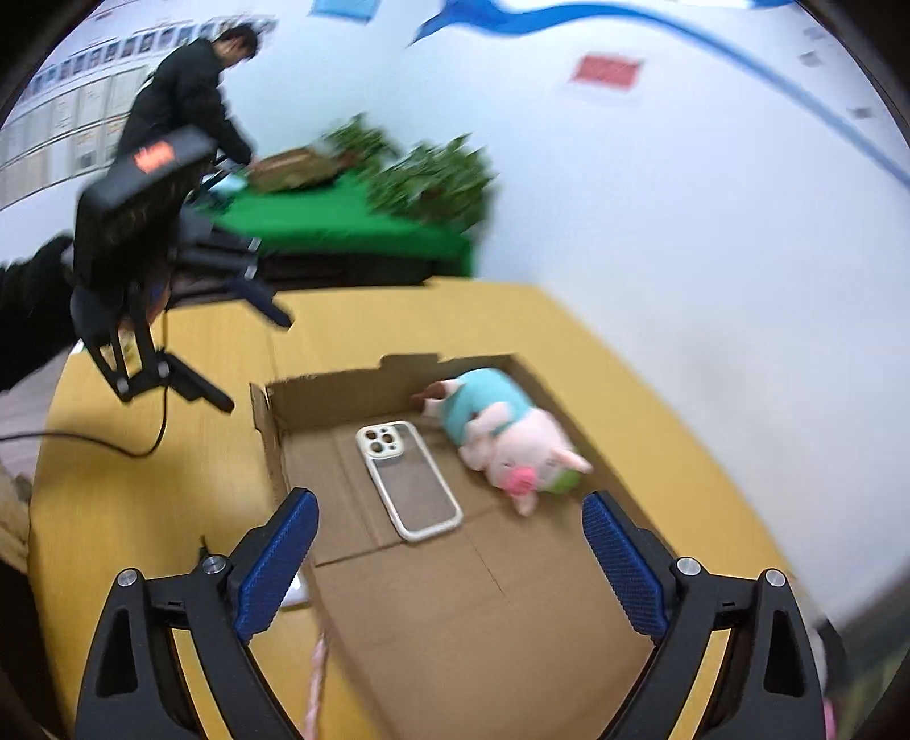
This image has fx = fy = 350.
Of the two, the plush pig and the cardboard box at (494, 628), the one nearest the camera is the cardboard box.
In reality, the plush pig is 0.100 metres wide.
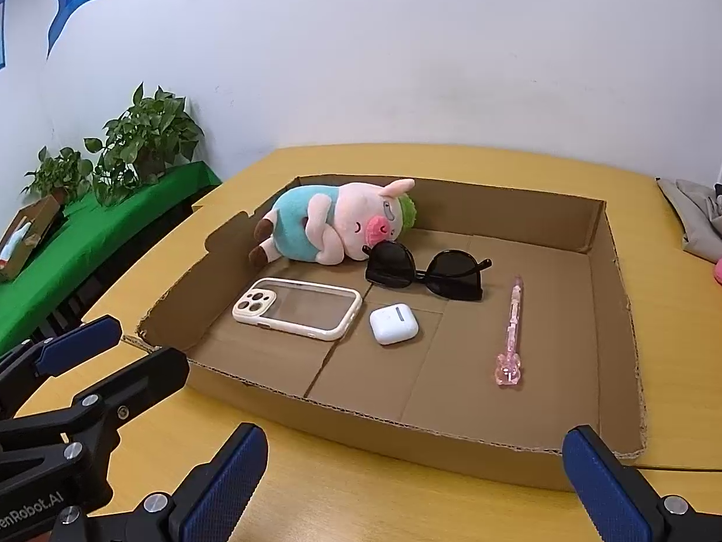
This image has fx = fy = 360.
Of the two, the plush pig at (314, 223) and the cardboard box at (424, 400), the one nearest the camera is the cardboard box.
